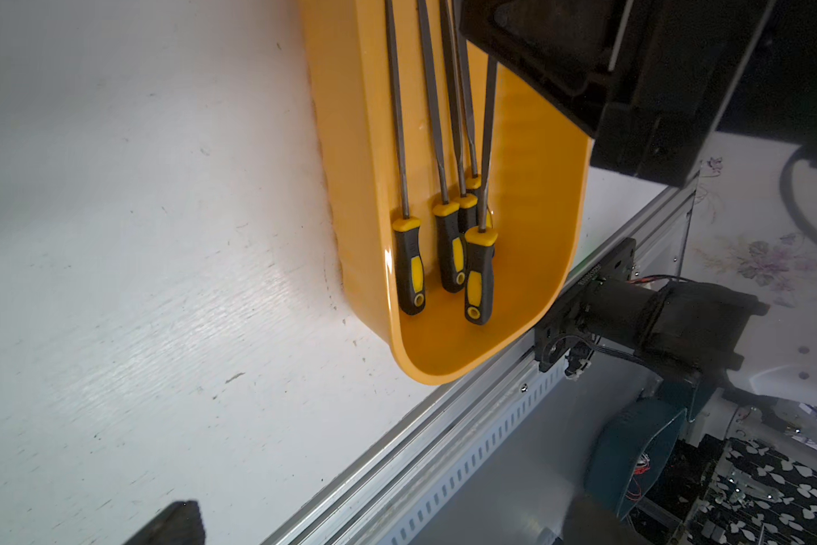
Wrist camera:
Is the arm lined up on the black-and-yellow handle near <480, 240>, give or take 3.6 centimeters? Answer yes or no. No.
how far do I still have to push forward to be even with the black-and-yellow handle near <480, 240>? 17.2 centimeters.
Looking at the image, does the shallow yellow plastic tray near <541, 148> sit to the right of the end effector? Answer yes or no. Yes.
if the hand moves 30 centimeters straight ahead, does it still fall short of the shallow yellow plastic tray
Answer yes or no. No.
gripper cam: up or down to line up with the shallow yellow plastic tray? Up.
